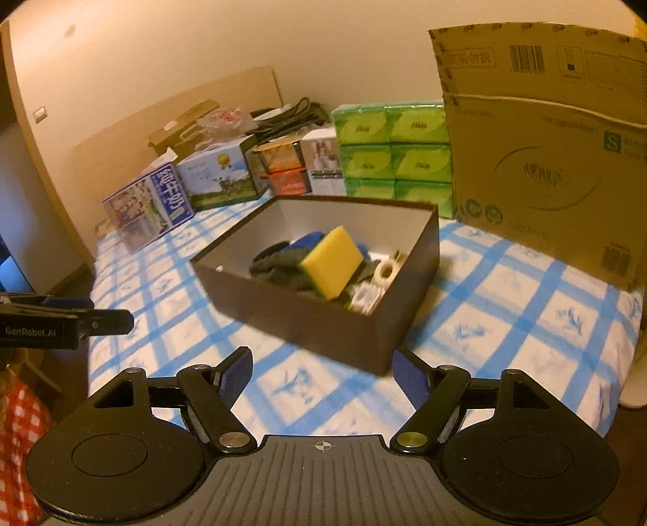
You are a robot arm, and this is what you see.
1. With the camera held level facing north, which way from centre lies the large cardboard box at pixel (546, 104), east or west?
East
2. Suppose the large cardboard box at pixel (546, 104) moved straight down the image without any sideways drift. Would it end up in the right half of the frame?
Yes
